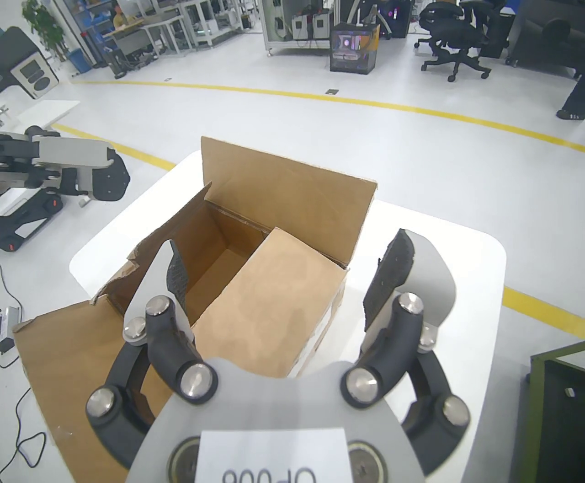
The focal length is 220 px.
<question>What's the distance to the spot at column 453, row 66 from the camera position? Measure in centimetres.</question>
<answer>218.8</answer>
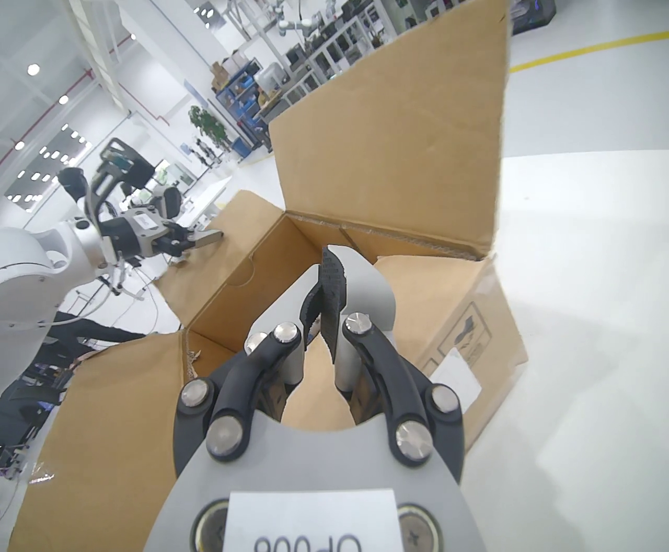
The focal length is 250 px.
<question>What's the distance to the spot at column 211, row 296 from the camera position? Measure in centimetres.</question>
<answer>34.9</answer>
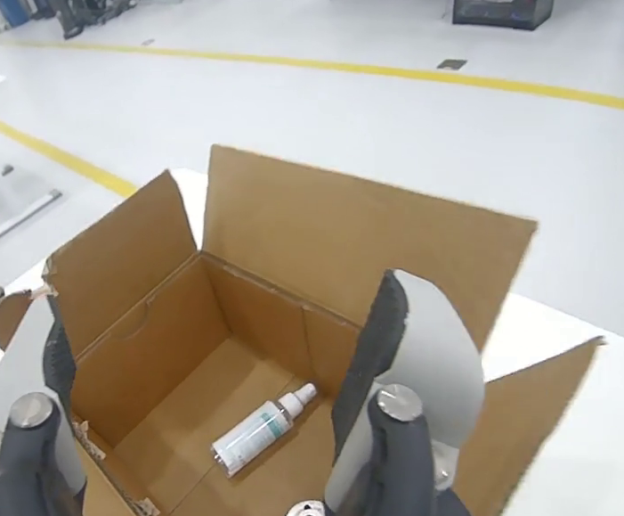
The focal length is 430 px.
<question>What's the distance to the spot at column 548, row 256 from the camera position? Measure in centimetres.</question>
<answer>143.4</answer>
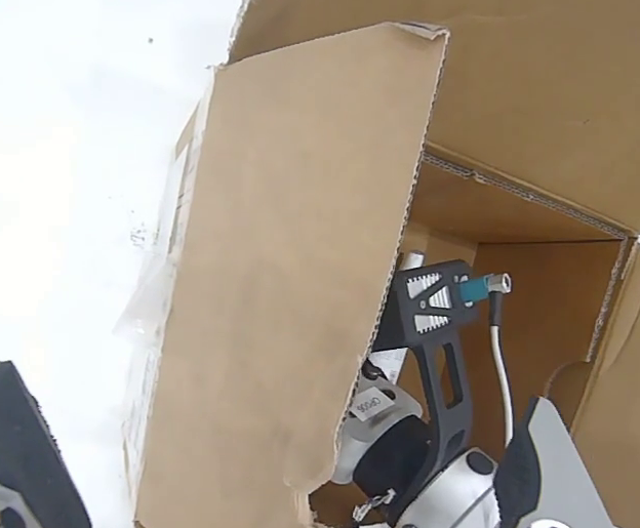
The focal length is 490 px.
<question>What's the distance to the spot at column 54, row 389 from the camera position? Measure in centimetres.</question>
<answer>35.7</answer>
